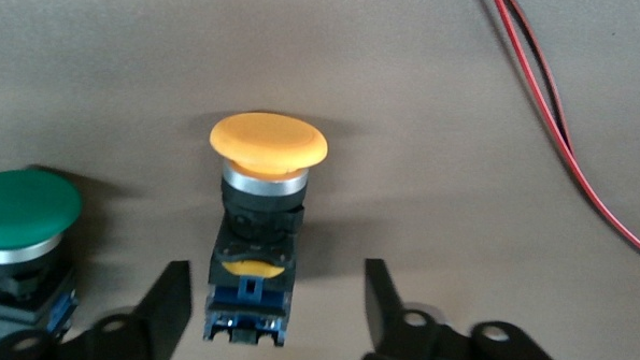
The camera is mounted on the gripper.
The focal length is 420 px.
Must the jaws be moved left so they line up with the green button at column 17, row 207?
Yes
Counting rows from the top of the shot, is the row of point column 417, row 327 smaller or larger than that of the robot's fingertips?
Larger
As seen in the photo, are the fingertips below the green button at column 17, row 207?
Yes
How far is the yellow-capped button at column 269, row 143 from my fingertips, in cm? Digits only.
6.4
